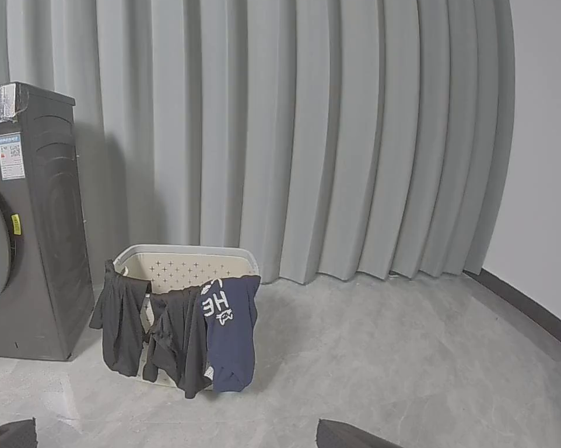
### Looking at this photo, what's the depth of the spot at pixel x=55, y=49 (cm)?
Depth: 92.6cm.

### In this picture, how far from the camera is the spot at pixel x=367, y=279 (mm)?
It's roughly 1684mm from the lens.

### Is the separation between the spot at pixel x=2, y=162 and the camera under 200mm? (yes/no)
no

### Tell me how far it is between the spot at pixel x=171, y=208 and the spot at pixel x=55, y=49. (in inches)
The distance is about 33.0in.

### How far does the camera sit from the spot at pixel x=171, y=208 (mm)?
Somewhere near 1240mm.

